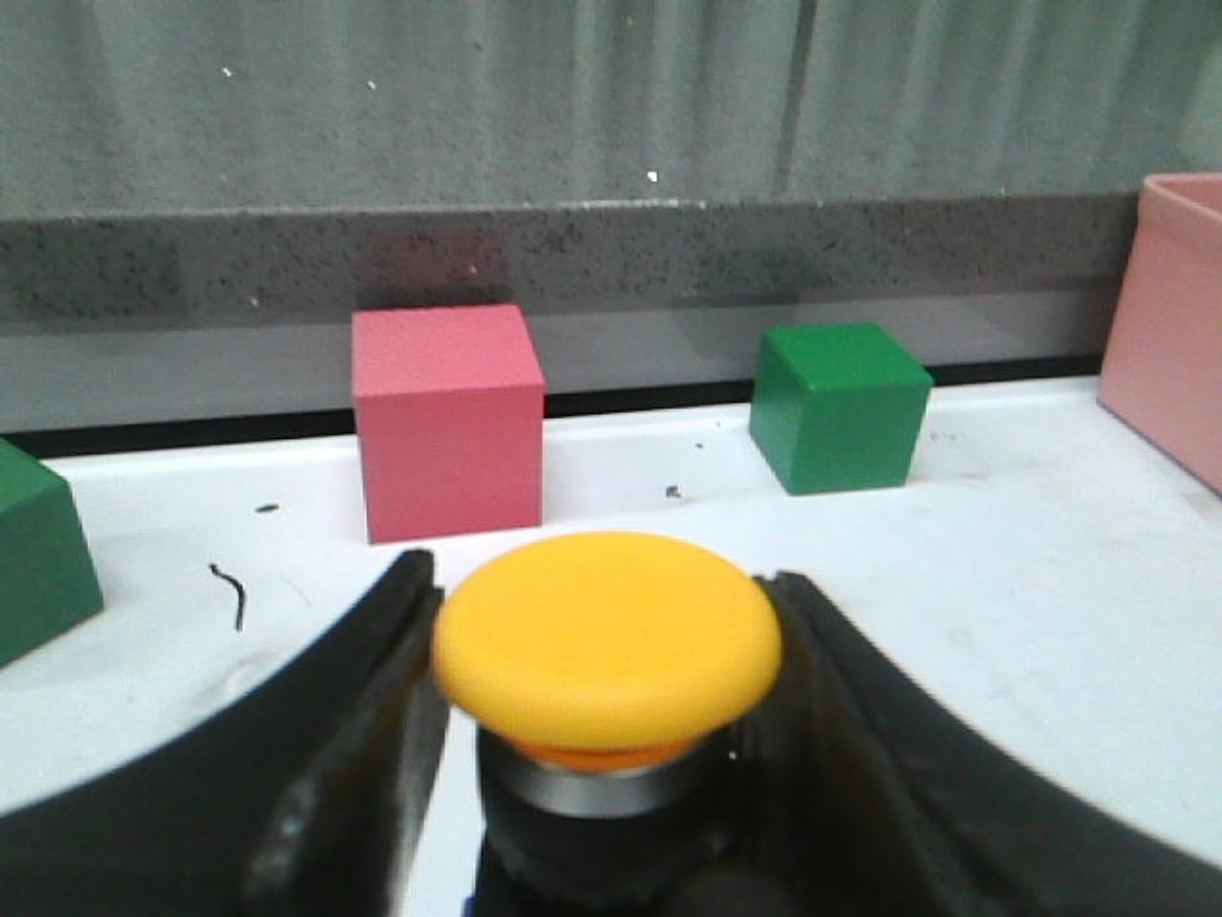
> Quick one: is the pink cube at <447, 381> under 2.6 cm wide?
no
> I'd like the distance from the camera to the yellow cap. Round it.
10 cm from the camera.
> From where this photo was taken, how far away is the pink cube at <447, 381>? Round it.
The camera is 29 cm from the pink cube at <447, 381>.
